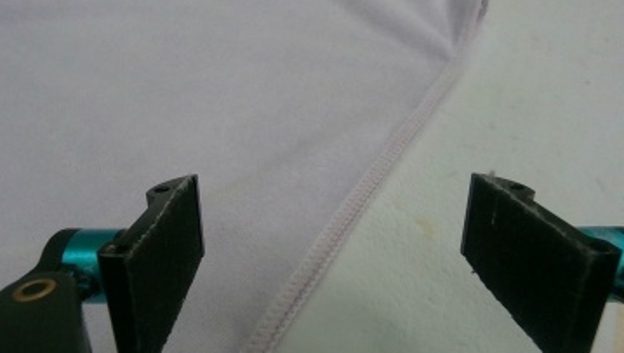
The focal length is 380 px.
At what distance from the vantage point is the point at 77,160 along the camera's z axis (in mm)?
171

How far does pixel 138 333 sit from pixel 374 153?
13.7cm

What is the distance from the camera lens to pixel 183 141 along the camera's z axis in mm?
181

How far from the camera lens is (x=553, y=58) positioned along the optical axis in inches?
9.25

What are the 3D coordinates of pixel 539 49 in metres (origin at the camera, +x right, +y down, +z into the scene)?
(0.140, -0.078, 0.240)

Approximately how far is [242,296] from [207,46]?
6.32 inches

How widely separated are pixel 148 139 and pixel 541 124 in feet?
0.650

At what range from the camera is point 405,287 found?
14.1 centimetres

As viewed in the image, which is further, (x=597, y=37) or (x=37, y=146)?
(x=597, y=37)

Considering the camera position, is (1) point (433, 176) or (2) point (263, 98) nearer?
(1) point (433, 176)

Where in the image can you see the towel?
(188, 89)

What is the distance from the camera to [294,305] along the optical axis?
0.135 m

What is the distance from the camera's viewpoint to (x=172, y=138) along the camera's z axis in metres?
0.182

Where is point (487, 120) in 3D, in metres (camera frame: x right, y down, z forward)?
(0.090, -0.028, 0.198)

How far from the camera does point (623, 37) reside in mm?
252

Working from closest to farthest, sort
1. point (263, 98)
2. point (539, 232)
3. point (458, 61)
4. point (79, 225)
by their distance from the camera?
point (539, 232), point (79, 225), point (263, 98), point (458, 61)

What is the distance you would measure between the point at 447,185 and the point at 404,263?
0.150 ft

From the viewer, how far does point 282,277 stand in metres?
0.141
